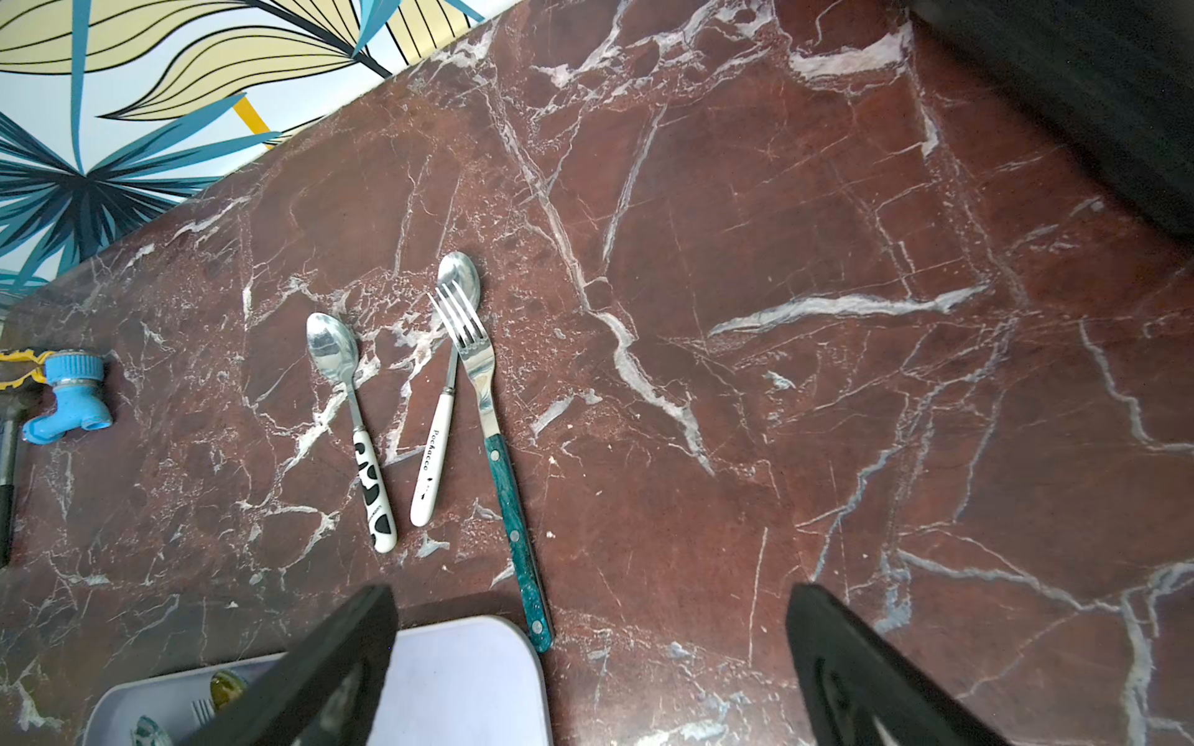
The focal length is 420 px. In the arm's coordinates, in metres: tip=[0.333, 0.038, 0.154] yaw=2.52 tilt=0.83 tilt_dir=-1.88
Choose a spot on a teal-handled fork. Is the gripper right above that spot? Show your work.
Teal-handled fork: pixel (466, 330)
Where the gripper would land: (676, 552)
Gap right in the picture ≈ -0.136 m
Gap up in the picture ≈ 0.133 m
Picture right, in the arm's axes = (cos(yaw), sin(yaw)) = (cos(2.52), sin(2.52)) = (-0.813, 0.582)
Picture up, in the arm's axes = (-sin(yaw), cos(yaw)) = (-0.582, -0.813)
Move = gap right * picture right + gap up * picture up = -0.136 * (-0.813, 0.582) + 0.133 * (-0.582, -0.813) = (0.033, -0.187) m
Target = tip + move = (0.333, 0.038) + (0.033, -0.187) = (0.366, -0.149) m
Length of the move = sqrt(0.033^2 + (-0.187)^2) = 0.190 m
Lined up (within 0.02 m)? 0.190 >= 0.02, so no
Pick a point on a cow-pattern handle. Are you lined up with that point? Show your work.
Cow-pattern handle: pixel (379, 516)
Where the gripper would land: (676, 552)
Gap right in the picture ≈ -0.190 m
Gap up in the picture ≈ 0.016 m
Picture right, in the arm's axes = (cos(yaw), sin(yaw)) = (cos(2.52), sin(2.52)) = (-0.813, 0.582)
Picture up, in the arm's axes = (-sin(yaw), cos(yaw)) = (-0.582, -0.813)
Move = gap right * picture right + gap up * picture up = -0.190 * (-0.813, 0.582) + 0.016 * (-0.582, -0.813) = (0.145, -0.124) m
Target = tip + move = (0.333, 0.038) + (0.145, -0.124) = (0.478, -0.086) m
Length of the move = sqrt(0.145^2 + (-0.124)^2) = 0.191 m
Lined up (within 0.02 m)? 0.191 >= 0.02, so no
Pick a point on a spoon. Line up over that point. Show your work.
Spoon: pixel (329, 337)
Where the gripper would land: (676, 552)
Gap right in the picture ≈ -0.248 m
Gap up in the picture ≈ 0.136 m
Picture right, in the arm's axes = (cos(yaw), sin(yaw)) = (cos(2.52), sin(2.52)) = (-0.813, 0.582)
Picture up, in the arm's axes = (-sin(yaw), cos(yaw)) = (-0.582, -0.813)
Move = gap right * picture right + gap up * picture up = -0.248 * (-0.813, 0.582) + 0.136 * (-0.582, -0.813) = (0.122, -0.255) m
Target = tip + move = (0.333, 0.038) + (0.122, -0.255) = (0.455, -0.217) m
Length of the move = sqrt(0.122^2 + (-0.255)^2) = 0.283 m
Lined up already (within 0.02 m)? 0.283 >= 0.02, so no
